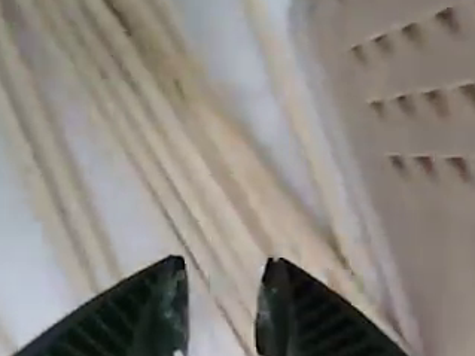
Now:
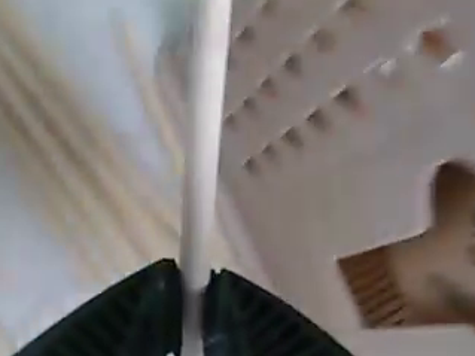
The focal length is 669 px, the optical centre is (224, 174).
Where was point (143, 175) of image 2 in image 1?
[254, 134]
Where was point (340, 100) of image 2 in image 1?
out of view
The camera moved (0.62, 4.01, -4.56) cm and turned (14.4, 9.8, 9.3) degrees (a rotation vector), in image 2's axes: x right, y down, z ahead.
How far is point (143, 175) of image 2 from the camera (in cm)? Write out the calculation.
Match in image 1: (254, 134)
Lens distortion: small
Without the rotation = (254, 134) rotated by (-14.4, -9.8, -9.3) degrees = (145, 309)
Disparity in y = 309 - 175 = 134 px
Pixels from centre = 309 - 174 = 135 px
Depth = (focal length * move down - pixels from centre * move ahead) / disparity = (669 * 4.01 - 135 * (-4.56)) / 134 = (2682.69 - (-615.6)) / 134 = 3298.29 / 134 = 24.6 cm
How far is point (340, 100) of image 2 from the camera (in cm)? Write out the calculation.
Match in image 1: out of view, so can't triangulate
Estimated depth ~ 16.6 cm
